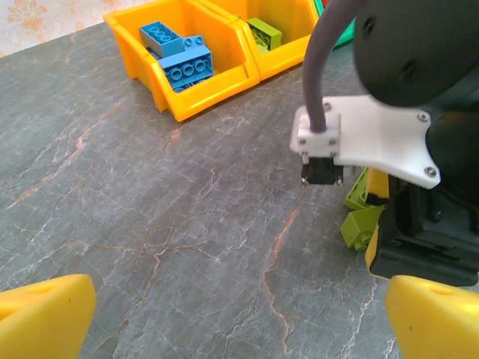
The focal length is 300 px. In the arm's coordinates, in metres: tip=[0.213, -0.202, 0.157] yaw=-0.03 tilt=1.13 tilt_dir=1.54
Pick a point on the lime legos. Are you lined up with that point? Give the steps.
Lime legos: pixel (363, 213)
Where the gripper would land, going straight down: (240, 358)
Error right in the image ≈ 0.103 m
Error up in the image ≈ 0.101 m
Image right, in the arm's axes = (cos(yaw), sin(yaw)) = (cos(-0.03), sin(-0.03)) = (1.000, -0.030)
Image up, in the arm's axes = (-sin(yaw), cos(yaw)) = (0.030, 1.000)
Move = error right × image right + error up × image up = 0.103 × (1.000, -0.030) + 0.101 × (0.030, 1.000) = (0.106, 0.098) m
Target = tip + move = (0.213, -0.202) + (0.106, 0.098) = (0.319, -0.104) m
Distance to move = √(0.106² + 0.098²) = 0.144 m
Lined up (within 0.02 m)? 0.144 ≥ 0.02, so no
